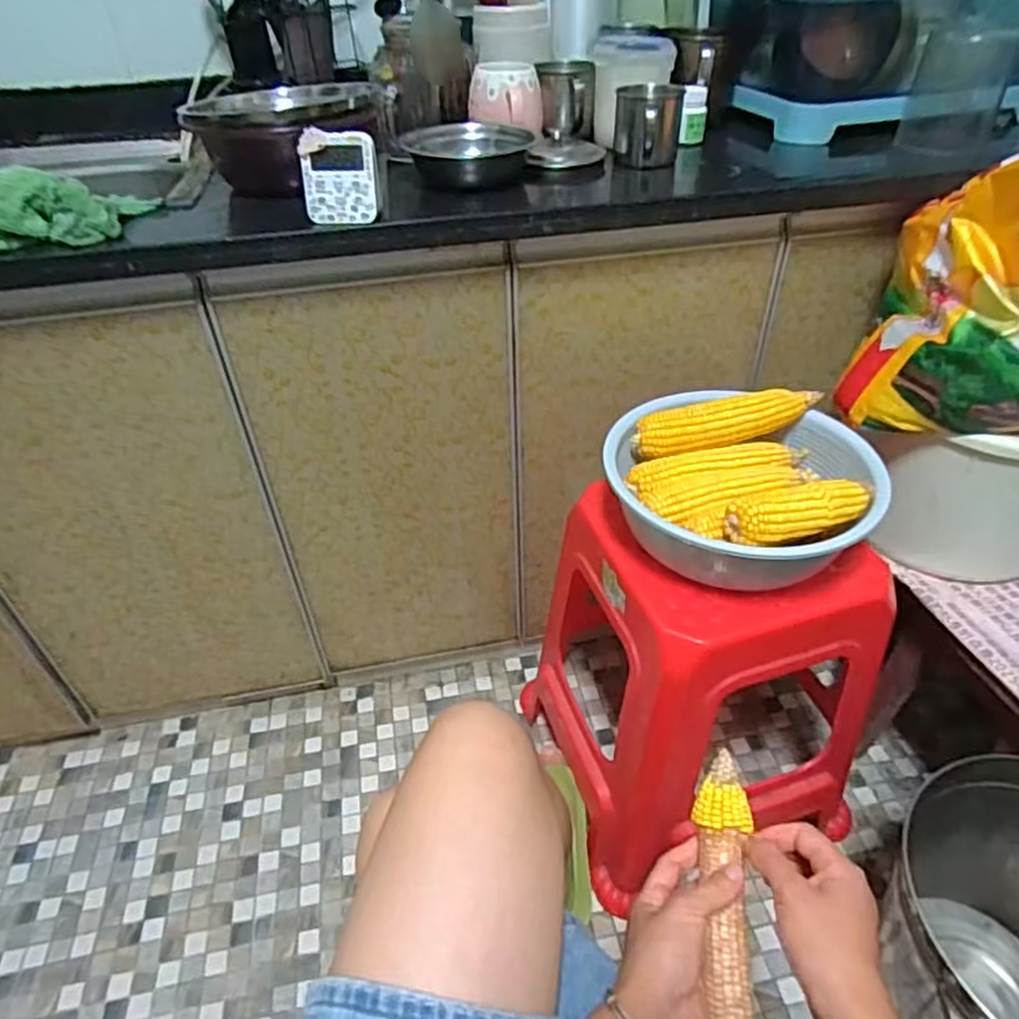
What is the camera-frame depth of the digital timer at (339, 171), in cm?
69.6
